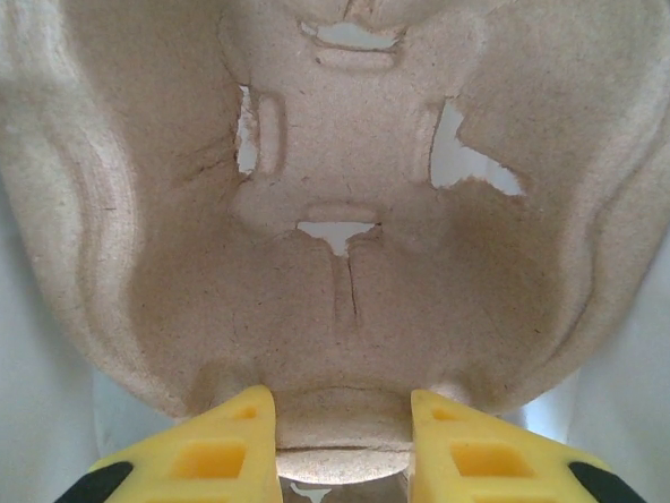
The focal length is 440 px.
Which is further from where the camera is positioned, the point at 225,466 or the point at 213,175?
the point at 213,175

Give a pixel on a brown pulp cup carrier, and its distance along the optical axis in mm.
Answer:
[343, 204], 119 mm

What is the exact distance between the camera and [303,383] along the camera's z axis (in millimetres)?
95

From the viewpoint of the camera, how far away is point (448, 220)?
4.73 inches

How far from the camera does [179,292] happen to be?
0.097m

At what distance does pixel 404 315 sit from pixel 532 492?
5.4cm

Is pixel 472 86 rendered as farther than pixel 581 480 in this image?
Yes

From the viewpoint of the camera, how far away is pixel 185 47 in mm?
83

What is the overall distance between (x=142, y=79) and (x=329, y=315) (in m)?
0.062

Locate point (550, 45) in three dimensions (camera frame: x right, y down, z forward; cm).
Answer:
(3.8, -3.6, 7.6)

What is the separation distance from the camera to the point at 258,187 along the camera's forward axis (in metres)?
0.114

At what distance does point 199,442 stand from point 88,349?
0.098 feet

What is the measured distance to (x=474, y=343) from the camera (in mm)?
102

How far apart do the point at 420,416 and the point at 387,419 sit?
0.014 metres

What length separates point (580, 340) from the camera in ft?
0.291

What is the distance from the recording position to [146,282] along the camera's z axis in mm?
87

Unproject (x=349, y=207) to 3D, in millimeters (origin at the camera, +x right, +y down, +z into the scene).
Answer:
(4, -12, 119)
